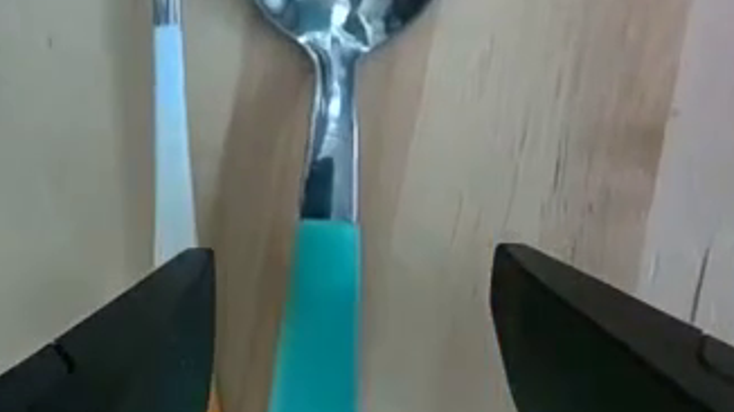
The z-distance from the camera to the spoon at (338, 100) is 116mm.
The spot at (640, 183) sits 132mm from the camera.
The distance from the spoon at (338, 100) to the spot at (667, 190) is 60mm.
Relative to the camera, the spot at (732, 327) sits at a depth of 135mm.
